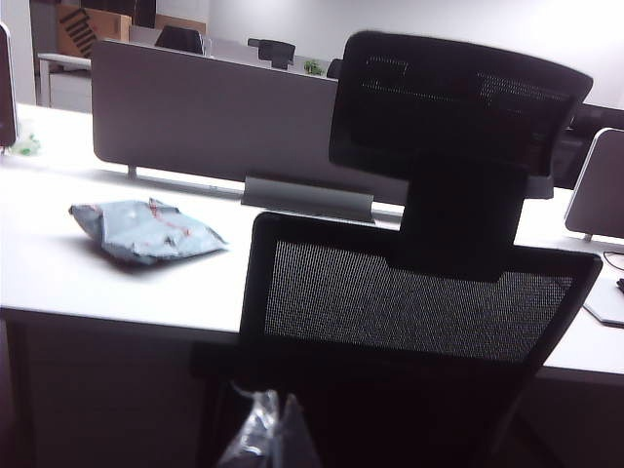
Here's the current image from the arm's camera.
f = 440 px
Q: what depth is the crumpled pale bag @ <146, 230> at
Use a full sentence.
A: From where the picture was taken, the crumpled pale bag @ <146, 230> is about 84.6 centimetres away.
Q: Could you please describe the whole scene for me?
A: This is an office workspace with white desks separated by grey divider panels. A black mesh office chair with a headrest stands in front, and a crumpled grey plastic package lies on the desk to its left. More dark chairs and a cardboard box can be seen in the background.
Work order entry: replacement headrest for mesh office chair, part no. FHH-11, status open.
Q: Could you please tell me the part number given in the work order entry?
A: The part number is FHH-11.
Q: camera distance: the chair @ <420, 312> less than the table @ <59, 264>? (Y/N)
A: Y
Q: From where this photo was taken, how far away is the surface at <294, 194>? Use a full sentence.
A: The estimated depth of the surface at <294, 194> from the camera is 126.7 centimetres.
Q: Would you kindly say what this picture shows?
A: It shows a black mesh office chair in front of a white desk with a crumpled grey package on it, in an office with divider panels.
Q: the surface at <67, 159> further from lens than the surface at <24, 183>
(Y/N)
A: Y
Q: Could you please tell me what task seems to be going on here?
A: Possibly handling plastic packages at a desk.
